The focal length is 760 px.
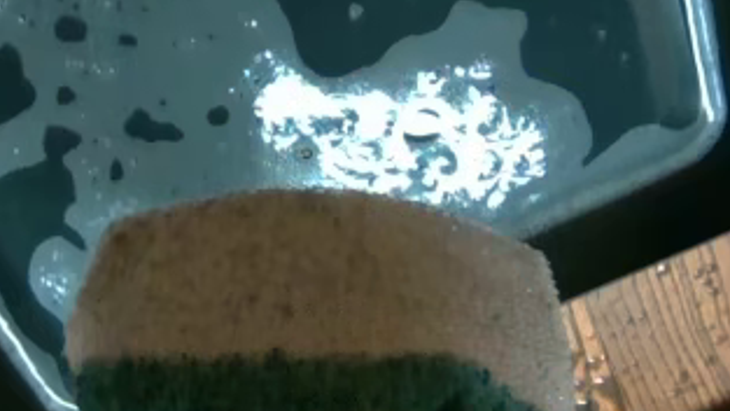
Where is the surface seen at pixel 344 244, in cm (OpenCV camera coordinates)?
(-0.2, 0.4, 7.8)

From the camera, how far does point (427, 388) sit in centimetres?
7.7

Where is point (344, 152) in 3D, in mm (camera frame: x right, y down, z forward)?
(-7, -17, 247)

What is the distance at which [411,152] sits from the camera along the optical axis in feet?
0.827

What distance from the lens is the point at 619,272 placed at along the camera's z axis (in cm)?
24.2

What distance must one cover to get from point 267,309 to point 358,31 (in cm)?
17.3

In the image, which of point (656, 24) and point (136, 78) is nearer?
point (136, 78)

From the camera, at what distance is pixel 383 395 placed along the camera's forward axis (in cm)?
7.5

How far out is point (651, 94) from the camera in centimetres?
26.2

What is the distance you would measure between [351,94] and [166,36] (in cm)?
5.9

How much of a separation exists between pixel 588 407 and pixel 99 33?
0.758 ft

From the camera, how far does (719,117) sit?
268mm

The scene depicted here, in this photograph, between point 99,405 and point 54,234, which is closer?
point 99,405

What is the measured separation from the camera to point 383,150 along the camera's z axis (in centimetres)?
25.0

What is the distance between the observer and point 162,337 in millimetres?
74

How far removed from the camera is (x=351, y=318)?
0.075 m

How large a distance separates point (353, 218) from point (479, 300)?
0.017m

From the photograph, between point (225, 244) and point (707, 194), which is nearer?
point (225, 244)

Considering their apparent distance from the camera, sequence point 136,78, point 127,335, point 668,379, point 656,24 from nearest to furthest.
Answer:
point 127,335 < point 136,78 < point 656,24 < point 668,379

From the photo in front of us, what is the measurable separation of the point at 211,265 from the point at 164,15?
0.164 metres

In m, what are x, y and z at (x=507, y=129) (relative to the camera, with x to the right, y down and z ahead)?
(0.046, -0.024, 0.256)

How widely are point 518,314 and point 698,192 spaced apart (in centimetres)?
19.8

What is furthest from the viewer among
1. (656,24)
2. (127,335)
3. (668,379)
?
(668,379)
